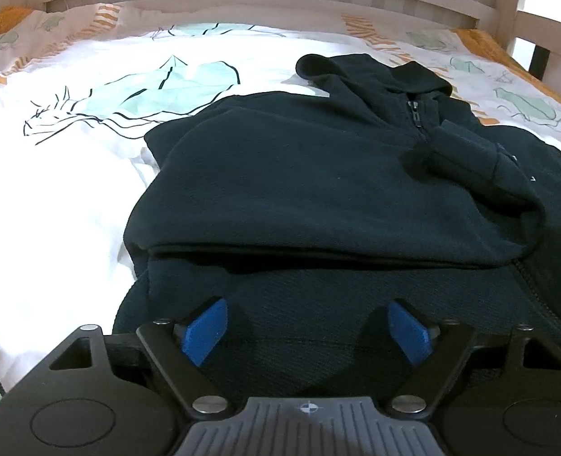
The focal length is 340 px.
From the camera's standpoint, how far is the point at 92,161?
0.747 feet

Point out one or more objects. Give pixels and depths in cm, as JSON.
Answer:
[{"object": "patterned white sheet", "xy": [41, 180], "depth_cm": 21.1}, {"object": "dark navy hoodie", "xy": [312, 198], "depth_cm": 17.1}, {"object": "cuff", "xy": [461, 153], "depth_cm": 19.6}]

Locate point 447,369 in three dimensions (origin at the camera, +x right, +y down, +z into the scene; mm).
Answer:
(39, 34, 68)

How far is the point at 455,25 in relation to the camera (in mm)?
986

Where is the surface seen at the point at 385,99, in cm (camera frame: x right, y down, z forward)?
(10.8, -13.7, 32.5)

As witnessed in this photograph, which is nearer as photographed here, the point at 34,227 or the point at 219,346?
the point at 219,346

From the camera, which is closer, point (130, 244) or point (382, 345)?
point (382, 345)

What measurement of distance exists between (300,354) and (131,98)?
1.130 feet

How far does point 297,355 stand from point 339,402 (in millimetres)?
63

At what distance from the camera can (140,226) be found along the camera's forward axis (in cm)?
14.8

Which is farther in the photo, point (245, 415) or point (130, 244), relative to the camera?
point (130, 244)

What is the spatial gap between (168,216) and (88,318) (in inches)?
2.37

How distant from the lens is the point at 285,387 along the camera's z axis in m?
0.114

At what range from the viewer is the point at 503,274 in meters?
0.155

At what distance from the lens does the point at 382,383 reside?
11.5 cm

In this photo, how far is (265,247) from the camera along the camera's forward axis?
0.465ft

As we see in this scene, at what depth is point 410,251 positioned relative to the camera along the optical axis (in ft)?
0.496

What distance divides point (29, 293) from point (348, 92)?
327 millimetres
